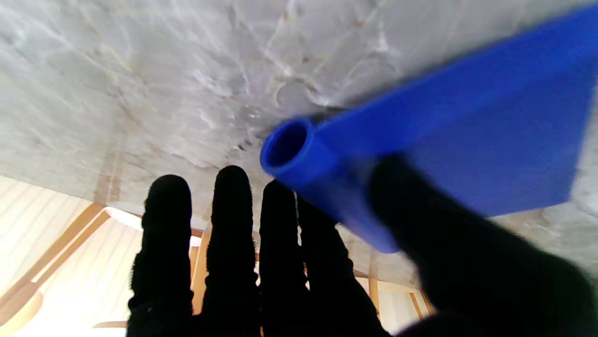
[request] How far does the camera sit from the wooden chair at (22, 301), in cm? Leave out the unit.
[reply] 23.9
